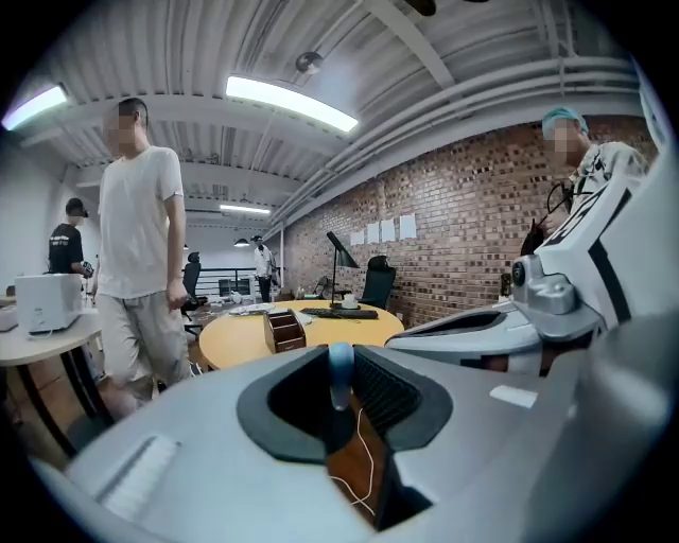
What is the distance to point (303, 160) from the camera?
8.891 feet

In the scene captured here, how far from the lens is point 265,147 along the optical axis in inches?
87.22

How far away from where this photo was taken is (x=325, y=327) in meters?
0.741

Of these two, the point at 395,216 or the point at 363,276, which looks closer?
the point at 395,216

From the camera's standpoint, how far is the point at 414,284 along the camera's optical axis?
6.063ft

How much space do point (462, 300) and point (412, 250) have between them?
80.7 centimetres

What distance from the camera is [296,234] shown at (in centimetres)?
466.2

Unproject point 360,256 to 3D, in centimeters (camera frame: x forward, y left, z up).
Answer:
(257.6, -33.1, 22.0)

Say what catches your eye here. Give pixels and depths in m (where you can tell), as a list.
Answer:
- white shirt [138,223]
- utility knife [340,370]: 0.102 m

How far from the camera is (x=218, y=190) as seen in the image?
3.299m

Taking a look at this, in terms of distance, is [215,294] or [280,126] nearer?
[280,126]

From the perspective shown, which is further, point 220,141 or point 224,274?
point 224,274

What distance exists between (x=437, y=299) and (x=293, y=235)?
14.313 feet

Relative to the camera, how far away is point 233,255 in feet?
15.292

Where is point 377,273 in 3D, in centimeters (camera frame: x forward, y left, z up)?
(187.8, -44.5, -4.2)

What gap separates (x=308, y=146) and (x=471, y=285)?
2680 millimetres

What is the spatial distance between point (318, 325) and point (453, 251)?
5.094 ft

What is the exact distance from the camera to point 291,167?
2898 millimetres
